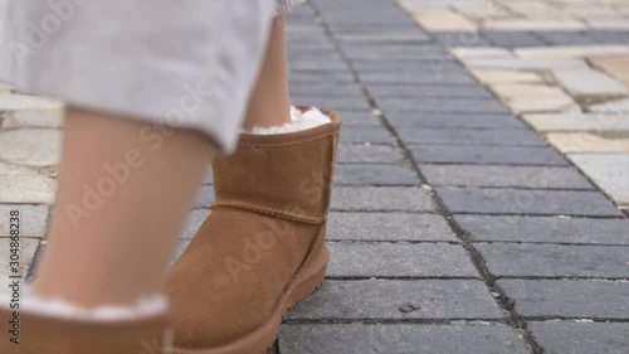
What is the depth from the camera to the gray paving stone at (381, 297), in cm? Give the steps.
Opposite edges: (287, 313), (503, 313)
Real size across the view ≈ 38.2 cm
Size in pixels = 503 − 287 = 216 px
Focal length ≈ 1060 px
Depth = focal length × real size ÷ size in pixels = 1060 × 38.2 ÷ 216 = 187.5 cm
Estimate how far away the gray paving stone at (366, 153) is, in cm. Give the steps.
Opposite edges: (337, 154), (402, 156)
Real size across the view ≈ 18.8 cm
Size in pixels = √((402 − 337)² + (156 − 154)²) = 65 px
Depth = focal length × real size ÷ size in pixels = 1060 × 18.8 ÷ 65 = 306.6 cm
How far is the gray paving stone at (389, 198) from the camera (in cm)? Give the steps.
Opposite edges: (331, 198), (431, 199)
Real size across the view ≈ 24.4 cm
Size in pixels = √((431 − 331)² + (199 − 198)²) = 100 px
Depth = focal length × real size ÷ size in pixels = 1060 × 24.4 ÷ 100 = 258.6 cm
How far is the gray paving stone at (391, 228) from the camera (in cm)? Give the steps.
Opposite edges: (327, 226), (448, 227)
Real size across the view ≈ 27.0 cm
Size in pixels = √((448 − 327)² + (227 − 226)²) = 121 px
Depth = focal length × real size ÷ size in pixels = 1060 × 27.0 ÷ 121 = 236.5 cm
